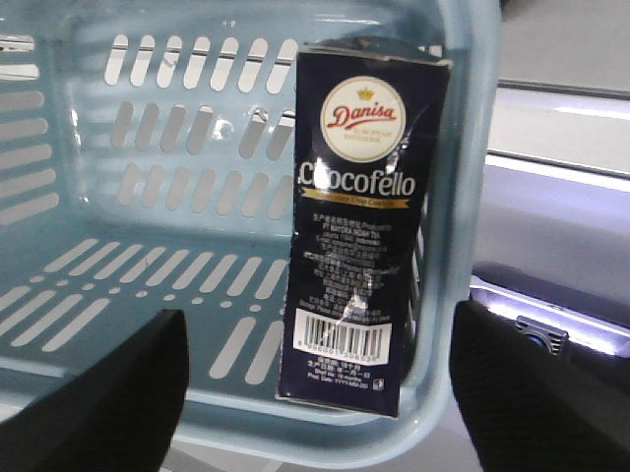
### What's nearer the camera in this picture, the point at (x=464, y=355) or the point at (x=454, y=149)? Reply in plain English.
The nearer one is the point at (x=464, y=355).

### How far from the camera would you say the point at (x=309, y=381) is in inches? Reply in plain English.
Approximately 6.5 inches.

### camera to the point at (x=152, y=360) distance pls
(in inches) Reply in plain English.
Around 3.6 inches.

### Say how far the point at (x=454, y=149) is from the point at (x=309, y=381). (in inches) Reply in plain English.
My estimate is 3.5 inches.

